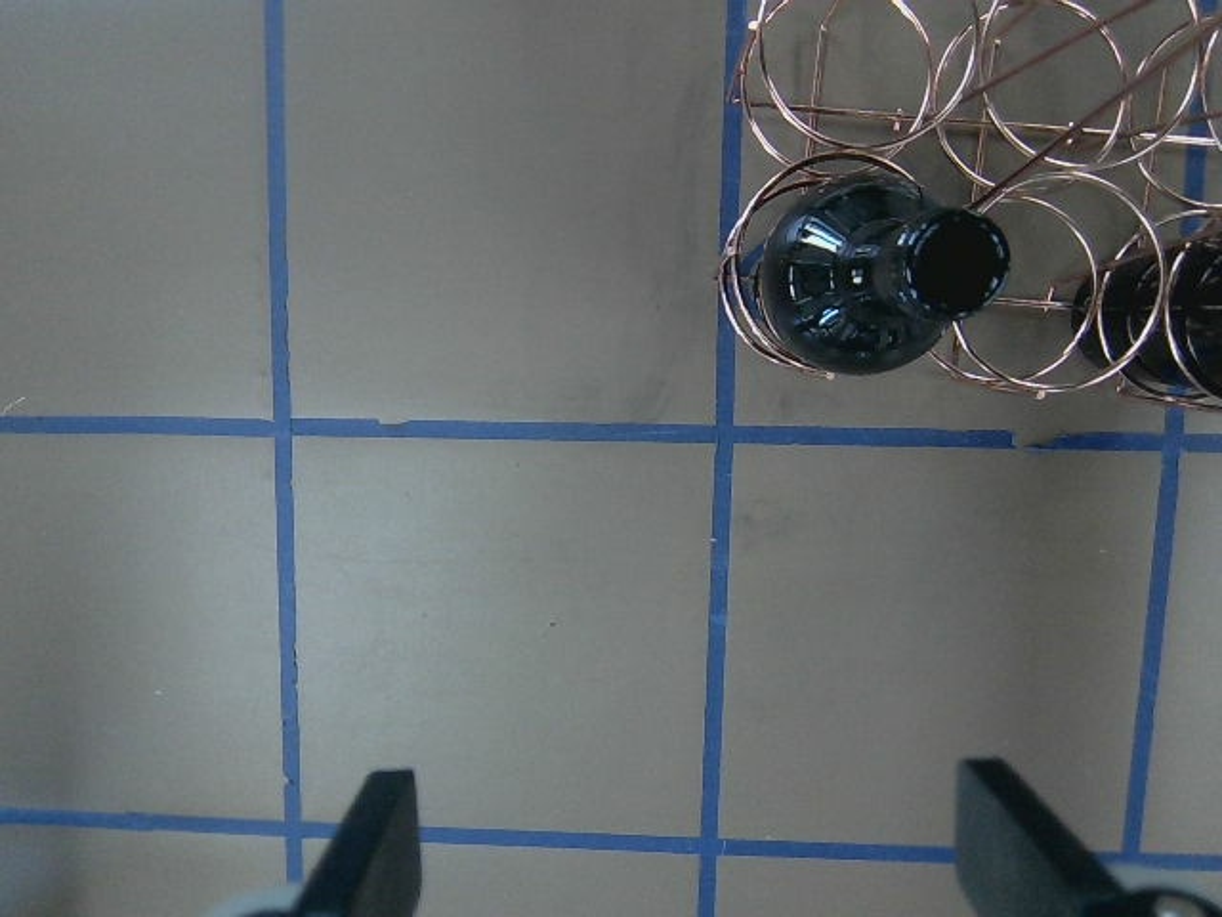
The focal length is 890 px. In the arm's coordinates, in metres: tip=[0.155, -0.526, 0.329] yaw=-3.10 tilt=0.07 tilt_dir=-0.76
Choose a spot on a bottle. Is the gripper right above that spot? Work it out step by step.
Bottle: at (867, 268)
Going straight down, the gripper lands at: (668, 525)
Offset right in the image ≈ 0.062 m
Offset up in the image ≈ 0.108 m
Image right, in the arm's axes = (cos(yaw), sin(yaw)) = (cos(-3.10), sin(-3.10)) = (-0.999, -0.042)
Image up, in the arm's axes = (-sin(yaw), cos(yaw)) = (0.042, -0.999)
Move = offset right × image right + offset up × image up = 0.062 × (-0.999, -0.042) + 0.108 × (0.042, -0.999) = (-0.057, -0.110) m
New position = tip + move = (0.155, -0.526) + (-0.057, -0.110) = (0.098, -0.636) m
Length of the move = √((-0.057)² + (-0.110)²) = 0.124 m
Lined up (within 0.02 m)? 0.124 ≥ 0.02, so no
